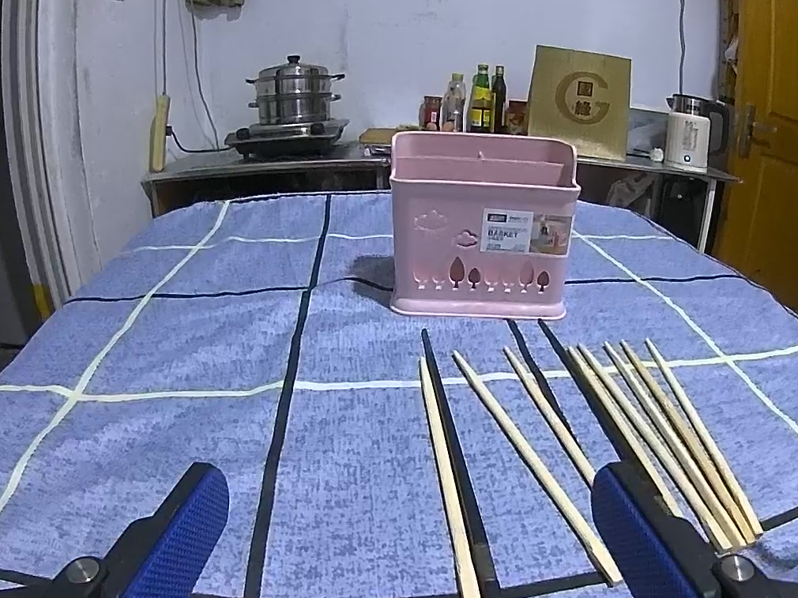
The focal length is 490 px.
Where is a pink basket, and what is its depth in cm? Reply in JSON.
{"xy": [483, 234], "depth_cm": 36.3}
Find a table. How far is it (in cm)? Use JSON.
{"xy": [141, 411], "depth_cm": 26.8}
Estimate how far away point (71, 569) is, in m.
0.062
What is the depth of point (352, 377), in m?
0.312
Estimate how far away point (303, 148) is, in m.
1.273
